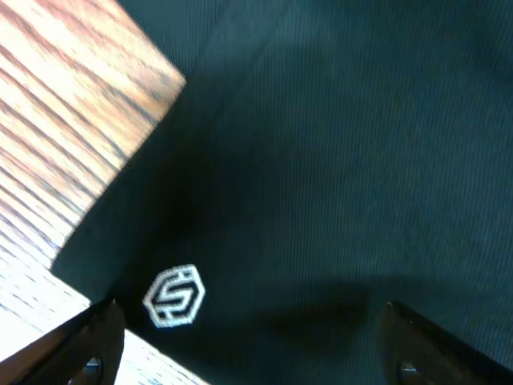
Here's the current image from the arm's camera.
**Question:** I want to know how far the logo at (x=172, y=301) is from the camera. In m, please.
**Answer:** about 0.107 meters

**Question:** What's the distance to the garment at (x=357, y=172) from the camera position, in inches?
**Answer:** about 4.2 inches

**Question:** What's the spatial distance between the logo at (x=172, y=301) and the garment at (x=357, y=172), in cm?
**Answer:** about 7.0 centimeters

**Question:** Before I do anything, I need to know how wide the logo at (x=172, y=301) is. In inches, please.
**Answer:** about 0.7 inches

